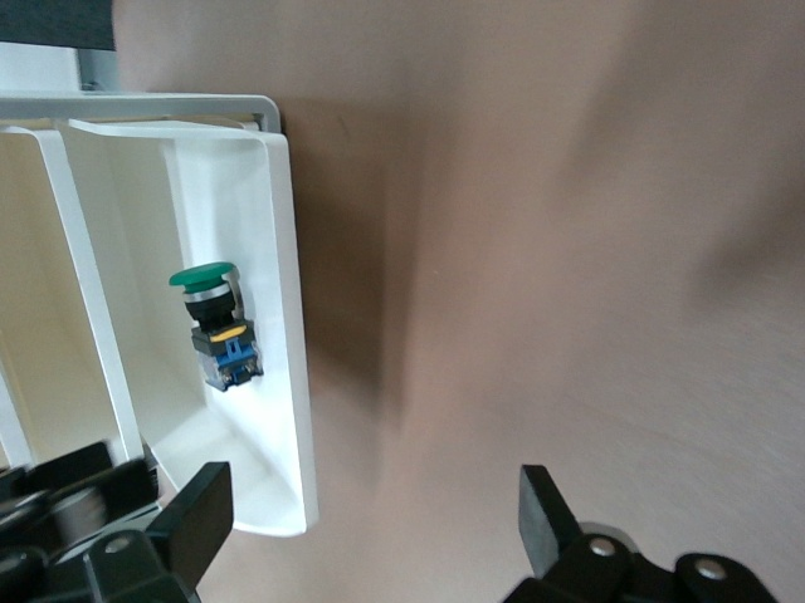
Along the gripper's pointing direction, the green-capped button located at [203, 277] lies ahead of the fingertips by 15.8 centimetres.
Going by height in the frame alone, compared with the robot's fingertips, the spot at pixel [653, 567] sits lower.
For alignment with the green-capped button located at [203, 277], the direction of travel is left.
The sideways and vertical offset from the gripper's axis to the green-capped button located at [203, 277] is 12.2 centimetres to the left and 6.8 centimetres up.
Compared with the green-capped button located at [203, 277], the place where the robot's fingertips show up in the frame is lower.
